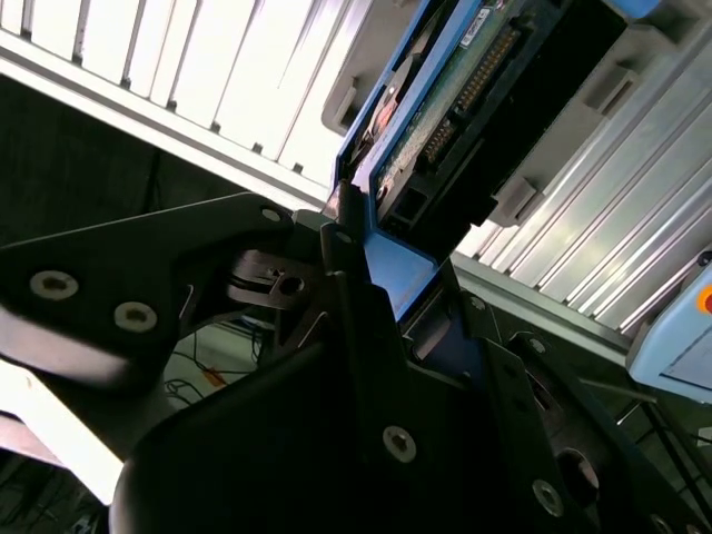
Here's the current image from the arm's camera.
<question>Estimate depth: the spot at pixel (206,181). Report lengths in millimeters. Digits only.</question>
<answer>1255</answer>
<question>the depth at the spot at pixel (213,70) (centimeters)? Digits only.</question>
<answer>36</answer>
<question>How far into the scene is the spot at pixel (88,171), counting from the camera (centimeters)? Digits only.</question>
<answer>125</answer>
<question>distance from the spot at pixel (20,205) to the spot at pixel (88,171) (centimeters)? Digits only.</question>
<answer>27</answer>
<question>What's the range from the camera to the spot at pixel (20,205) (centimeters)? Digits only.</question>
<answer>132</answer>
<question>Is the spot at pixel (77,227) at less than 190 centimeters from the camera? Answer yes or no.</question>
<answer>Yes</answer>
